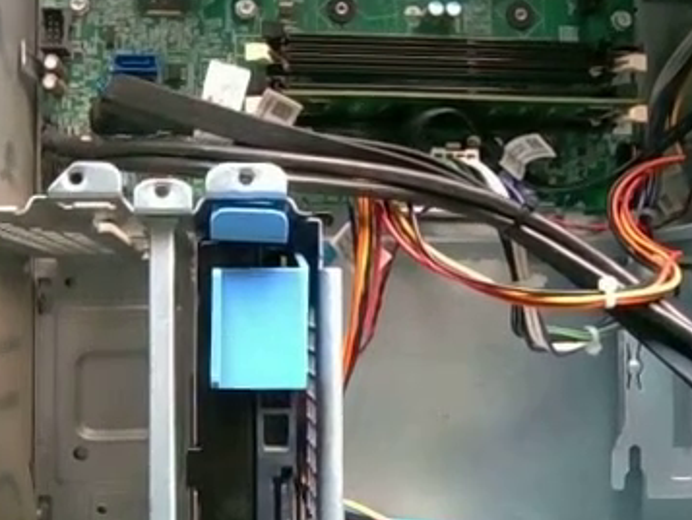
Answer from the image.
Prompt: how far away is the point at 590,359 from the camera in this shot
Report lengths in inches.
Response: Approximately 13.4 in.

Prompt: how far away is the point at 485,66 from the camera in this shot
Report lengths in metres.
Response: 0.315 m.

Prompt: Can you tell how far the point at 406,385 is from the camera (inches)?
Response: Somewhere near 12.9 in.

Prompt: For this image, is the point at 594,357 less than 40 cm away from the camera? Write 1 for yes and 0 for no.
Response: 1

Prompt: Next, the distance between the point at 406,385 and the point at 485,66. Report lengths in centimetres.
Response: roughly 13.4 cm

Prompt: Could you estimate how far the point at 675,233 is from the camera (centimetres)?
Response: About 29.5 cm.

